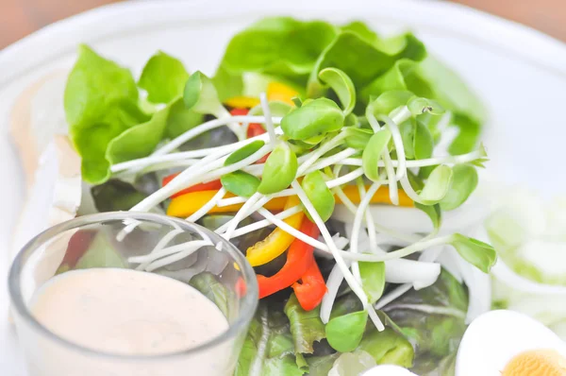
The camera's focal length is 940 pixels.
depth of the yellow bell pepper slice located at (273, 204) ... 31 cm
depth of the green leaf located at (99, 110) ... 34 cm
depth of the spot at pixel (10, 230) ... 32 cm
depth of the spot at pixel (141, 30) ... 41 cm
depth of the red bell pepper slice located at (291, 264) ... 29 cm
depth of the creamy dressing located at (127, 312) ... 26 cm
